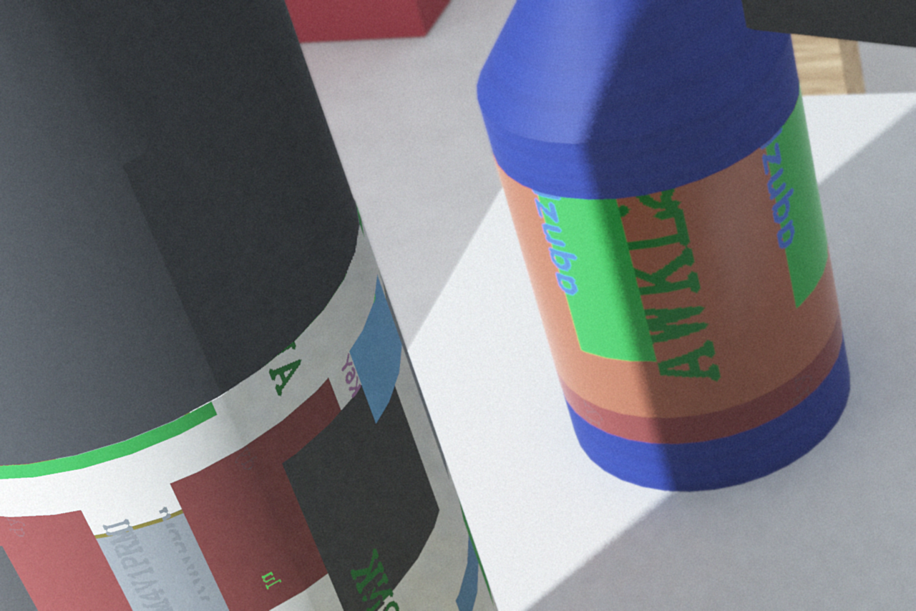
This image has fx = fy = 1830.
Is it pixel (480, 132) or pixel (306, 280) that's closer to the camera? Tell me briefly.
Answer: Pixel (306, 280), it seems.
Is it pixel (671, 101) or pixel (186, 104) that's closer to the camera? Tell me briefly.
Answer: Pixel (186, 104), it seems.
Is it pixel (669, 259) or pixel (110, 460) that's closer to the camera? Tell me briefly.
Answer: Pixel (110, 460), it seems.
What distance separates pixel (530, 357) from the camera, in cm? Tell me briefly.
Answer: Close to 47.7 cm.
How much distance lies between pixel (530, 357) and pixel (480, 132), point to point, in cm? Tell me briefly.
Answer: About 149.6 cm.
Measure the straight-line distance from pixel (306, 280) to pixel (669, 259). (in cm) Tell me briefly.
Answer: Roughly 15.4 cm.
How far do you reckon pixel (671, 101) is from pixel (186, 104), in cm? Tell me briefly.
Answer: My estimate is 16.3 cm.
